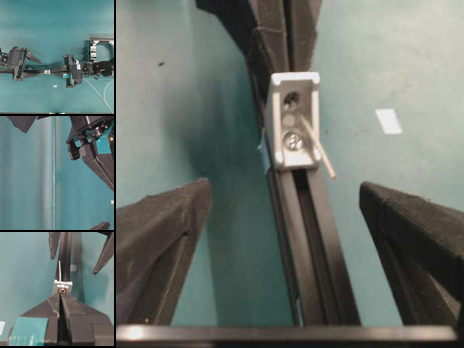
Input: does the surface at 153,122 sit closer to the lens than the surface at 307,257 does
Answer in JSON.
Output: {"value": false}
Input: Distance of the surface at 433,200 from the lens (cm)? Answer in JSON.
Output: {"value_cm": 23.7}
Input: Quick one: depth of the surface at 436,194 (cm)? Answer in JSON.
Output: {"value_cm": 23.9}
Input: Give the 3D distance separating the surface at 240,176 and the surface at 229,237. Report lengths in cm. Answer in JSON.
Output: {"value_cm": 3.4}
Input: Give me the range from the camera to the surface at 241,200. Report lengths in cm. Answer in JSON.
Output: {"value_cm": 22.0}
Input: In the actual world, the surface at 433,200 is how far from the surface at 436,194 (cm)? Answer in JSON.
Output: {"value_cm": 0.4}
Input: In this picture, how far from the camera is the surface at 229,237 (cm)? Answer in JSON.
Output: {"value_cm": 20.7}
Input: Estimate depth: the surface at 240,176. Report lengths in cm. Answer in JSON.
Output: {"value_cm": 22.7}
